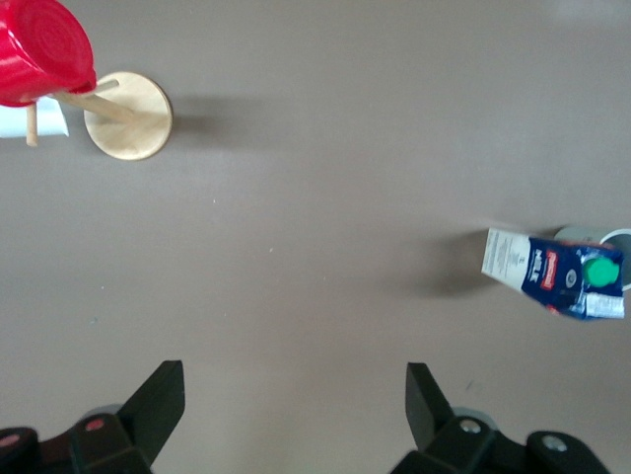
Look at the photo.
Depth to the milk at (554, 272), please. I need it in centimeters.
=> 44.8 centimeters
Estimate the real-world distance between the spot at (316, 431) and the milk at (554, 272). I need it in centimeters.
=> 44.6 centimeters
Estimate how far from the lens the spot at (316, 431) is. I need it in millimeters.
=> 644 millimeters
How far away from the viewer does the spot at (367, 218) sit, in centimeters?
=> 59.4 centimeters
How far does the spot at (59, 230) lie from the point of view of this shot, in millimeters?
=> 587 millimeters
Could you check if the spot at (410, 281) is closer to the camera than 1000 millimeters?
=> yep
